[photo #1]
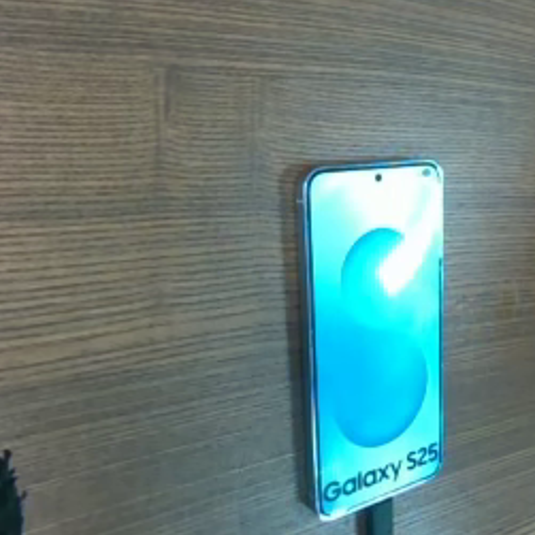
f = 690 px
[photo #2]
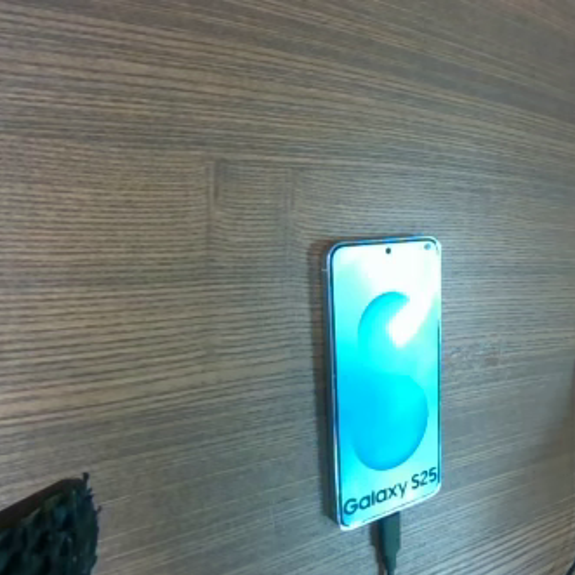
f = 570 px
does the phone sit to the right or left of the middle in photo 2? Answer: right
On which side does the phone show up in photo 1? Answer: right
